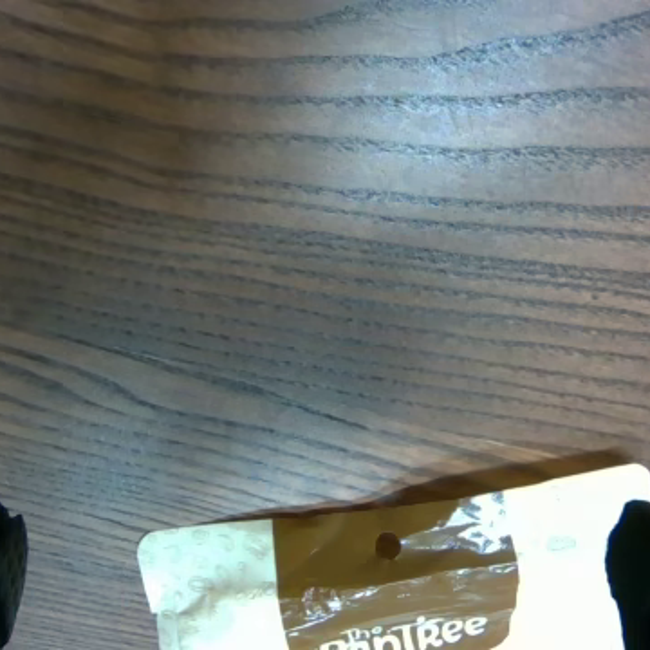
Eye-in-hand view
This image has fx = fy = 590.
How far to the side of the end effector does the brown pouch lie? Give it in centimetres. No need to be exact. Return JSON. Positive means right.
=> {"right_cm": 5}
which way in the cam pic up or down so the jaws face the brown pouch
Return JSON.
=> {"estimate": "down"}
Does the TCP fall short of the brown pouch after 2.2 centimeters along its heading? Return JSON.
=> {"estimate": true}
